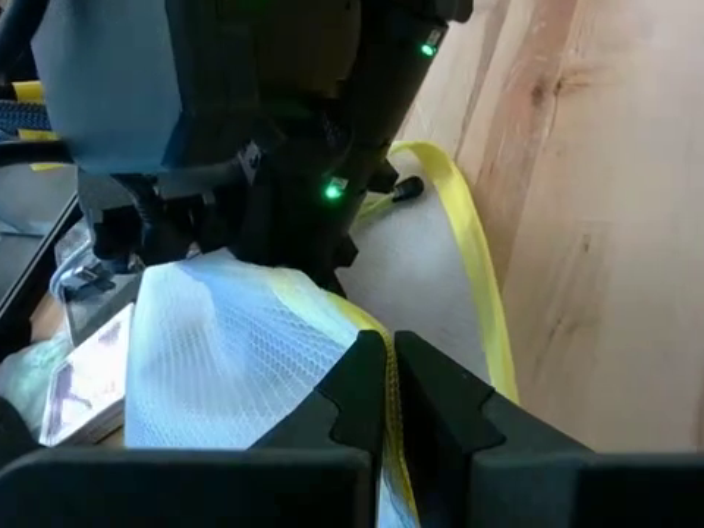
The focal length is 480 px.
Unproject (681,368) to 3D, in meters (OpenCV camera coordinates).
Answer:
(0.121, 0.038, 0.173)

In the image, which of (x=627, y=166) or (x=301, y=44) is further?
(x=627, y=166)

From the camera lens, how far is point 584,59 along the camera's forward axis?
27.1 centimetres

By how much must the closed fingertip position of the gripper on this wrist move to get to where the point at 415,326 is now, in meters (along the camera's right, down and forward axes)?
(0.022, 0.010, 0.120)

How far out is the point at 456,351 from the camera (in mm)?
213

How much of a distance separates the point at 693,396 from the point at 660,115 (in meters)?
0.138

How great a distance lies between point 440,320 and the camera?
22.5cm

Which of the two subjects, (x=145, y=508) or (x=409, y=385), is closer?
(x=145, y=508)

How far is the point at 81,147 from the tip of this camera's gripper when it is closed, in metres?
0.097

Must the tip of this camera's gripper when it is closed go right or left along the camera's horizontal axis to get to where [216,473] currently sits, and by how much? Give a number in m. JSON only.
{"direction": "left", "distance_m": 0.019}

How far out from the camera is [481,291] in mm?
221

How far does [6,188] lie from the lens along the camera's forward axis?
2904mm

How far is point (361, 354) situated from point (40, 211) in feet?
9.555

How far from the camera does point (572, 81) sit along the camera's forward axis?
267 millimetres

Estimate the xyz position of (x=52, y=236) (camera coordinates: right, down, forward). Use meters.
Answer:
(-0.278, -0.025, 0.434)

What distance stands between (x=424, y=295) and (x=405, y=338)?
0.139m

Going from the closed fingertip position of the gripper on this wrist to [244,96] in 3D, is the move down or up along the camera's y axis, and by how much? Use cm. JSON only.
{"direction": "up", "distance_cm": 5.6}

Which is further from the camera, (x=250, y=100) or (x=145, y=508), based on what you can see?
(x=250, y=100)

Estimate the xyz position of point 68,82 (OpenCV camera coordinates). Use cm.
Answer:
(-7.1, -4.5, 11.8)

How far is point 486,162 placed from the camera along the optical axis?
267 millimetres

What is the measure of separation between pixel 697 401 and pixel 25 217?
302.2 cm

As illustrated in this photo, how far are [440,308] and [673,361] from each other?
94 mm

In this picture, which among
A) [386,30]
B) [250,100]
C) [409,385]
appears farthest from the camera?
[386,30]

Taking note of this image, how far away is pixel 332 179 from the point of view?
7.02 inches

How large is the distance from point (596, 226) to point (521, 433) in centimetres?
18.3

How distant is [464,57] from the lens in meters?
0.321

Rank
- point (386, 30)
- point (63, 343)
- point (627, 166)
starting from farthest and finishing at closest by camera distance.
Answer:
point (63, 343)
point (627, 166)
point (386, 30)
